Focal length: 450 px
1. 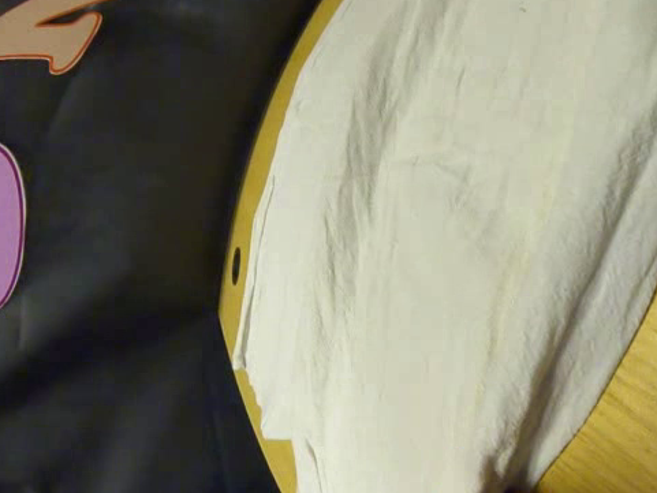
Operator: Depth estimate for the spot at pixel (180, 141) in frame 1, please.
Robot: 613 mm
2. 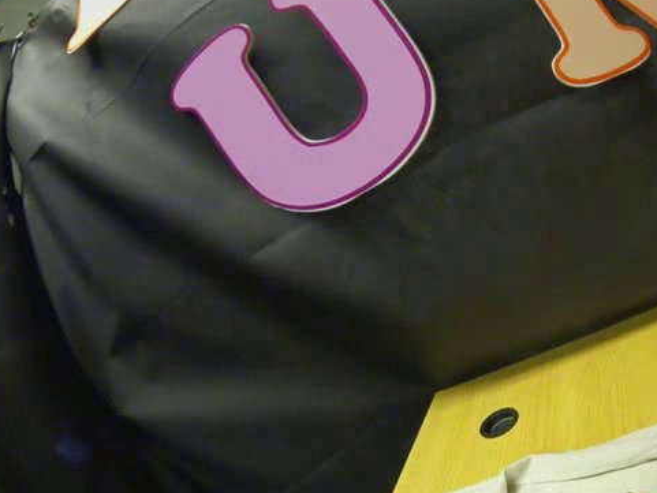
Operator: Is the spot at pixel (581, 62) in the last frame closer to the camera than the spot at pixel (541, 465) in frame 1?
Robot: No
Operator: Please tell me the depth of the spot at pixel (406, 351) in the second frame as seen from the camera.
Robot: 563 mm
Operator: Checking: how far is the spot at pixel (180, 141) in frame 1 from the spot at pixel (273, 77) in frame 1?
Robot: 177 mm
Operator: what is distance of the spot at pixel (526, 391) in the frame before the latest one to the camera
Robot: 104 mm
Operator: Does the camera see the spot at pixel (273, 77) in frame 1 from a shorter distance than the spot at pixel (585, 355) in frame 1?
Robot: No
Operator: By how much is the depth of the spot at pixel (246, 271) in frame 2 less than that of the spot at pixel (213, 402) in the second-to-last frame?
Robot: 131 mm
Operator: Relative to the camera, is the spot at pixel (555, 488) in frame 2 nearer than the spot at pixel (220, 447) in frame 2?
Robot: Yes
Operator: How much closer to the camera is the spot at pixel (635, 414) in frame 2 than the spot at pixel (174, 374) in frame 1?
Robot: 380 mm
